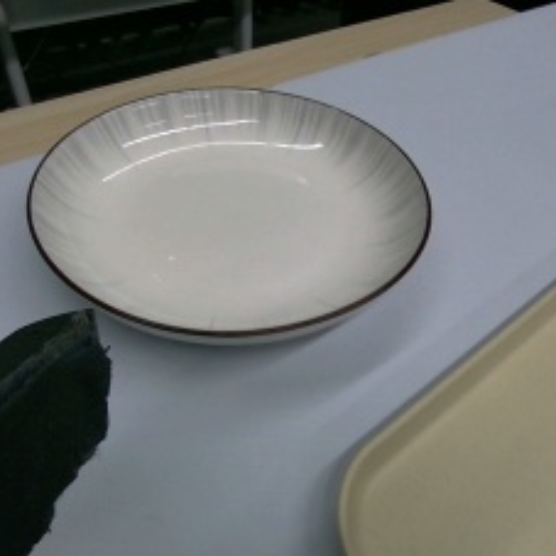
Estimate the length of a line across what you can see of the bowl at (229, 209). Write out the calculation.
Real span ~ 17.4 cm
Edge pixels: (28, 215), (429, 215)
Span in the image = 429 - 28 = 401 px
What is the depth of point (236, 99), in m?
0.306
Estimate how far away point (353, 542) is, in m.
0.168
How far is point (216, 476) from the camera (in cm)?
19.0
